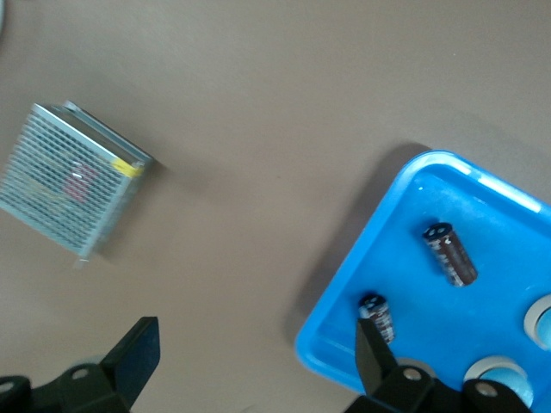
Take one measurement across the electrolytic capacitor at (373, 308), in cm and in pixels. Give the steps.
Actual size ≈ 4.2 cm
Edges: (362, 298), (393, 327)
Size in pixels = √((393 − 362)² + (327 − 298)²) = 42 px
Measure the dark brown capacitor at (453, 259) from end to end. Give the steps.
Actual size ≈ 6.7 cm
Edges: (433, 224), (468, 284)
Size in pixels = √((468 − 433)² + (284 − 224)²) = 69 px
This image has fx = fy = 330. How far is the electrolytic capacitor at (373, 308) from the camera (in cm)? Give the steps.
Depth = focal length × actual size / size in pixels = 330 × 4.2 / 42 = 33.0 cm
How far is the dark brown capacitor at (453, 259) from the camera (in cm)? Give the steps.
Depth = focal length × actual size / size in pixels = 330 × 6.7 / 69 = 32.0 cm
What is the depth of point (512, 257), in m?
0.345
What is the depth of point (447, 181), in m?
0.323
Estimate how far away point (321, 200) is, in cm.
34.0
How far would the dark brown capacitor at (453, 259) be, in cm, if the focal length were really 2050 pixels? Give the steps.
Depth = focal length × actual size / size in pixels = 2050 × 6.7 / 69 = 199.1 cm
